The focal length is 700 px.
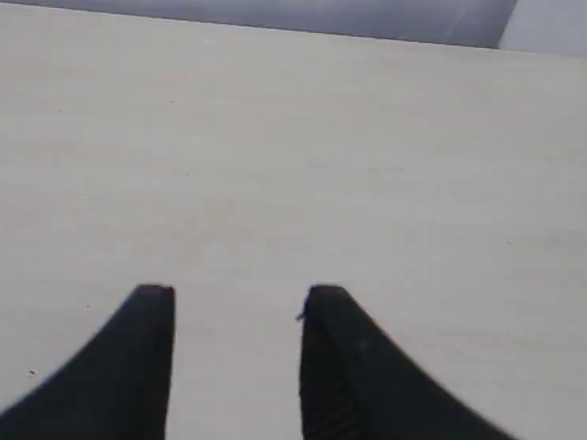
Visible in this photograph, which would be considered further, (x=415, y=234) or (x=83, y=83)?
(x=83, y=83)

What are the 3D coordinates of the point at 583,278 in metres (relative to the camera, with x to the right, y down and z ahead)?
(0.169, 0.034, 0.434)

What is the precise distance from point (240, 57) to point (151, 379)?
1.768 ft

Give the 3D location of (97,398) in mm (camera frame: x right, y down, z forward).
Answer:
(-22, 20, 78)

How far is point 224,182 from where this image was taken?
45.3cm

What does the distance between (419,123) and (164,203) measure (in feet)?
0.753

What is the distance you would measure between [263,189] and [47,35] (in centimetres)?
26.9

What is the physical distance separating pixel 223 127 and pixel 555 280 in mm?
239

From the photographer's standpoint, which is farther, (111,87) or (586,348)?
(111,87)

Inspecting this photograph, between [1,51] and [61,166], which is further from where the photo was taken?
[1,51]

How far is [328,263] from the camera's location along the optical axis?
406mm

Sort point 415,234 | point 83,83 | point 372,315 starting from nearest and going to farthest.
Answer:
point 372,315
point 415,234
point 83,83

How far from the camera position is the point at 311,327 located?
0.111m

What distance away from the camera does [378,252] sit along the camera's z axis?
42.1cm

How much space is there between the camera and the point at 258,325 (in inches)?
14.12

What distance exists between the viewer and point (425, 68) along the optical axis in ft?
2.116

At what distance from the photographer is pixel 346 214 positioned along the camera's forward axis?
0.447 meters

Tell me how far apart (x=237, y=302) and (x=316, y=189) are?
0.122 m

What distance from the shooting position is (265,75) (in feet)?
1.917

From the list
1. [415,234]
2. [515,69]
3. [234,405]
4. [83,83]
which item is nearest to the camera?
[234,405]

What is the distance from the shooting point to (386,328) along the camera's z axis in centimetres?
37.3

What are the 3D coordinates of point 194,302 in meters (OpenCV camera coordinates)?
(-0.051, 0.043, 0.364)

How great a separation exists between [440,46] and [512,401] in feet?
1.405
